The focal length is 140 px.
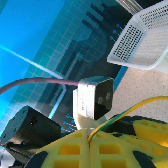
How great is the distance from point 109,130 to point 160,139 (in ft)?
0.18

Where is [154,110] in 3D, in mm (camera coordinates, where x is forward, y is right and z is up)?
(421, 222, -82)

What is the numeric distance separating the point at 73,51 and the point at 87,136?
0.62m

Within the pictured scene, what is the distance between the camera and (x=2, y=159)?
265 mm

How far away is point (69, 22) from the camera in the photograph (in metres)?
0.64

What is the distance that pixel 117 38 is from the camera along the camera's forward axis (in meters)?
0.71

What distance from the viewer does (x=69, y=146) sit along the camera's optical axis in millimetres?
72

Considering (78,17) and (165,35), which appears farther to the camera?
(78,17)

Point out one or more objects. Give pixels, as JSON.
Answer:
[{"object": "thin yellow-green cable", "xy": [139, 103]}]

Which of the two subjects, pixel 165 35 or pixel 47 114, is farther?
pixel 47 114

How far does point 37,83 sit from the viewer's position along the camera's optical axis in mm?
648

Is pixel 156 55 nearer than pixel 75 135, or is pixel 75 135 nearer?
pixel 75 135

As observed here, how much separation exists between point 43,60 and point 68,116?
0.31 m

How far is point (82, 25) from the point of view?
661mm

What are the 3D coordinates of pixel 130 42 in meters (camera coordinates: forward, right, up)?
(0.668, 0.227, 0.202)

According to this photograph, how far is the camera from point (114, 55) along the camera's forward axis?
2.197 feet

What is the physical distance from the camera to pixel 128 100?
21.66 inches

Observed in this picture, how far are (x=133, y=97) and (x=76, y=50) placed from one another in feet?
1.13
